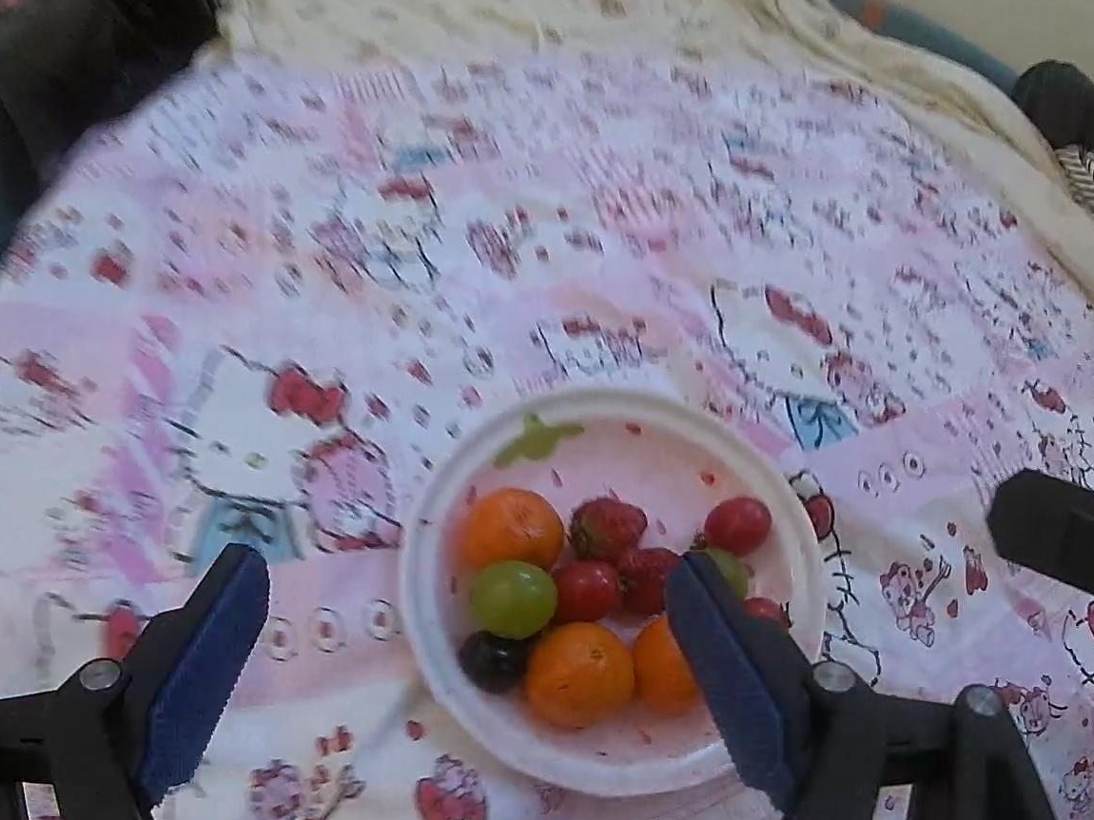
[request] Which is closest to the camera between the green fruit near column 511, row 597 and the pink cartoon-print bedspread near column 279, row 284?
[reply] the green fruit
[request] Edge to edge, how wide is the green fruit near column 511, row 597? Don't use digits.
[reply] three centimetres
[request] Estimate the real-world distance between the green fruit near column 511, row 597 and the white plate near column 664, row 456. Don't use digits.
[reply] thirteen centimetres
